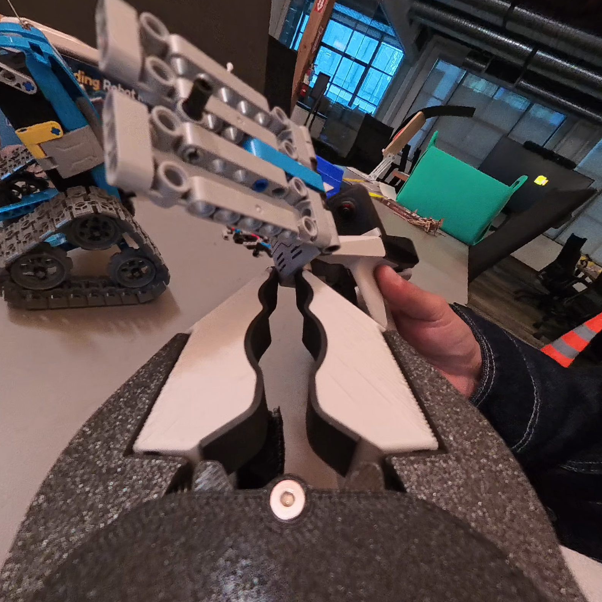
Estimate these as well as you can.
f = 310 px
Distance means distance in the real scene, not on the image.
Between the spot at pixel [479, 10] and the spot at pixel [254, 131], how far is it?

5.910 m

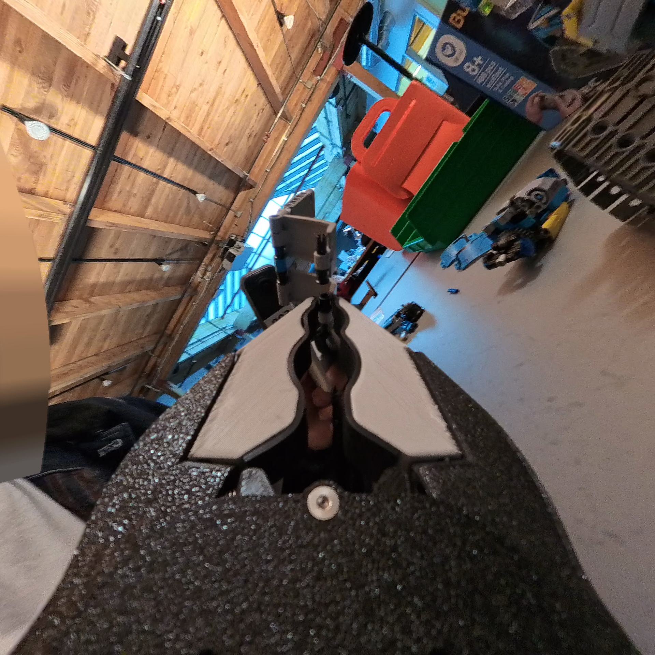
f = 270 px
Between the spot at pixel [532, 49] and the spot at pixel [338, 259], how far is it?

4.490 m

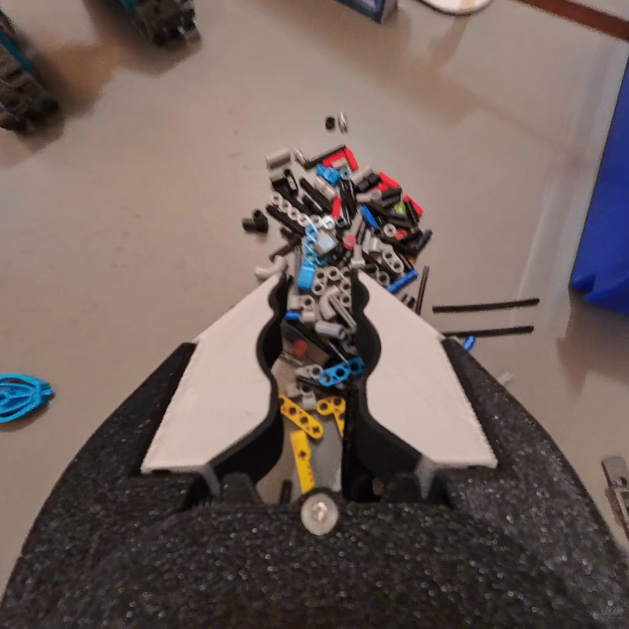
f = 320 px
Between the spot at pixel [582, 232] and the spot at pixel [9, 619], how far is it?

0.277 m

